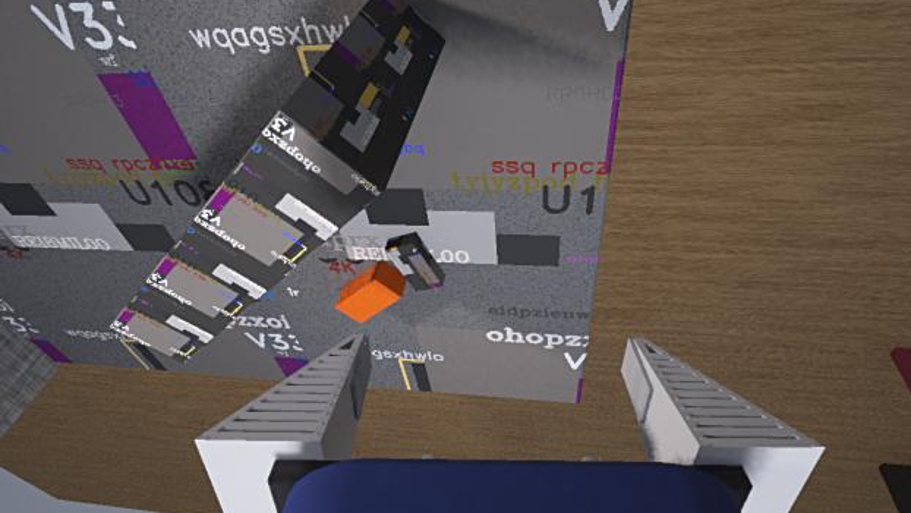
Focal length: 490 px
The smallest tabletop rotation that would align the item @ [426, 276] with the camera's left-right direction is 64°.
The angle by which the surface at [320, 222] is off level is 0°.
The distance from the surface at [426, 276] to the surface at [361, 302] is 3 in.
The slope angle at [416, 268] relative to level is 0°.
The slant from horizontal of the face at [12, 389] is 90°.
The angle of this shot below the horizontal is 43°.
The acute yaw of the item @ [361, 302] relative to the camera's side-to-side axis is 47°.
